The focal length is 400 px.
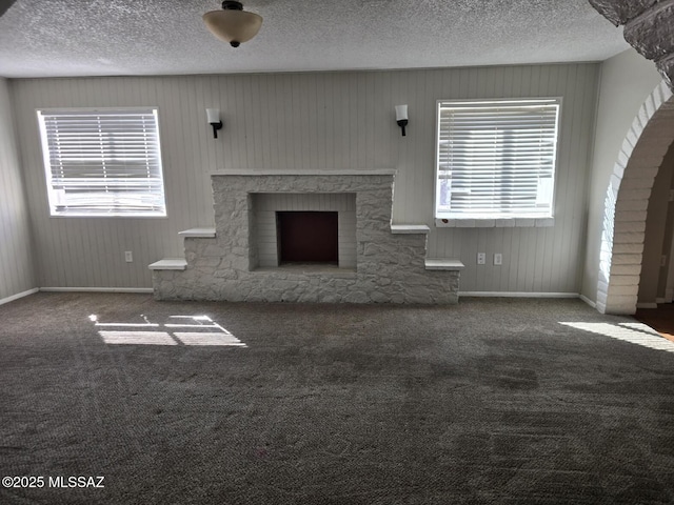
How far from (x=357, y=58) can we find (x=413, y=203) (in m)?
1.54

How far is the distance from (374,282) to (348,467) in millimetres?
2456

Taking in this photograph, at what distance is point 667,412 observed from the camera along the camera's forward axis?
2195 millimetres

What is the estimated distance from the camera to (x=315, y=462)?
1.85m

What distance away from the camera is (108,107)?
4.34 metres

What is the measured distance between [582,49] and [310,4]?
2.50m

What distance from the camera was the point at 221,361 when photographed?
2.88m

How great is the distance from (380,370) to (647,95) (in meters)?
2.97

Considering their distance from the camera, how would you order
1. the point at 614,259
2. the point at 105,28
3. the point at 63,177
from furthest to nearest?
the point at 63,177
the point at 614,259
the point at 105,28

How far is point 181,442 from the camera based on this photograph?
6.56 feet

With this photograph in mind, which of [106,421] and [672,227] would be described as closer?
[106,421]

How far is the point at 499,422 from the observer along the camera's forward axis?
2.13m

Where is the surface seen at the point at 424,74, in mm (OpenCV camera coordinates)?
(892, -1810, 4059)

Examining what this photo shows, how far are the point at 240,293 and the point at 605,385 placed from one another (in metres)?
3.26

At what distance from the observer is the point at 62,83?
4.32m

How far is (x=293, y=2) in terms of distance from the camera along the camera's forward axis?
2494 millimetres

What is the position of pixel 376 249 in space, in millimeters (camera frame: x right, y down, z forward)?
(405, -27, 4105)

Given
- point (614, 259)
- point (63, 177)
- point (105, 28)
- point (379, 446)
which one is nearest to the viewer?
point (379, 446)

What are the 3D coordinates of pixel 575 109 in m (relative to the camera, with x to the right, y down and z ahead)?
(2.37, -1.42, 3.98)

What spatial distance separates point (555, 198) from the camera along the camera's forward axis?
414 cm

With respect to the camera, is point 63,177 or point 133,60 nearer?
point 133,60

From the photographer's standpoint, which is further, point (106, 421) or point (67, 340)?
point (67, 340)

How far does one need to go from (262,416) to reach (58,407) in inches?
47.4
